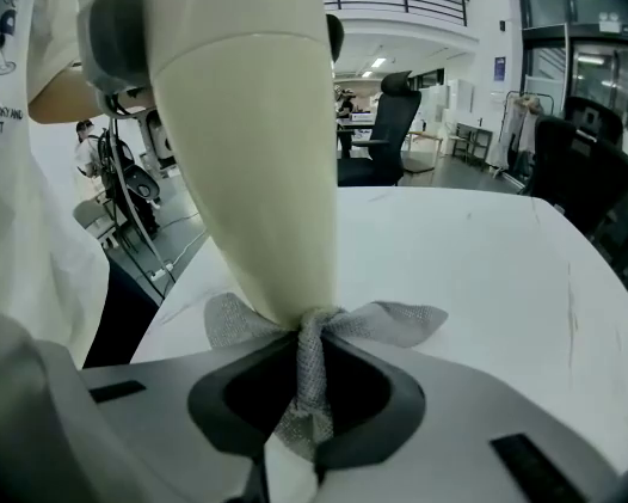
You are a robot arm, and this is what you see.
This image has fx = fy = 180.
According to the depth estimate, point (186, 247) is 1.5 meters from the camera.
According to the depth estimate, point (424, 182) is 1.6 meters from the camera.
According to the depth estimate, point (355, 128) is 1.5 meters from the camera.
